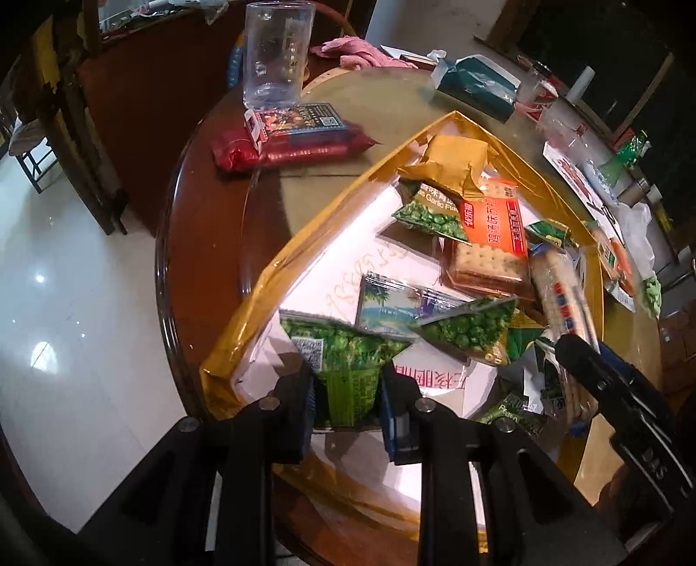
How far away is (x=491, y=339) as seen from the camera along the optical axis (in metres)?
0.110

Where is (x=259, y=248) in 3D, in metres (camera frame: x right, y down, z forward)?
(-0.065, -0.029, 0.194)

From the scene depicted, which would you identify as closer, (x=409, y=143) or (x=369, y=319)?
(x=369, y=319)

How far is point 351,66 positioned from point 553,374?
1.757 feet

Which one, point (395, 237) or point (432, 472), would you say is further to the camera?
point (395, 237)

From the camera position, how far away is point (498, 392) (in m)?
0.146

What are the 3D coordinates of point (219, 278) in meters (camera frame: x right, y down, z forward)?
(-0.092, -0.006, 0.179)

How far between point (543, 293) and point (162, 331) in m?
0.259

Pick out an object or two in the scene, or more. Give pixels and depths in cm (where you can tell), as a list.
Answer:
- teal tissue pack (473,87): 31.0 cm
- orange cracker packet (491,222): 17.2 cm
- red snack packet (286,145): 21.5 cm
- shallow gold-rimmed box (304,243): 12.1 cm
- green pea packet (343,348): 9.9 cm
- clear tumbler (276,52)

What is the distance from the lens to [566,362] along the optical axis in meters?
0.102

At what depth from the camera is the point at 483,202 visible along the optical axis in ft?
0.592

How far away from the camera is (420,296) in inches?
5.86

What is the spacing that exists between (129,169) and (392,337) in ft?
3.705

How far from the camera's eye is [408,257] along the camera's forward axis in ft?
0.553

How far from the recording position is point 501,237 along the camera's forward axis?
0.165 meters

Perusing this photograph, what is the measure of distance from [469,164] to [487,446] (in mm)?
172

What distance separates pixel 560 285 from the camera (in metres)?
0.127

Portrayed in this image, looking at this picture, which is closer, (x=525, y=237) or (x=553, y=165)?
(x=525, y=237)
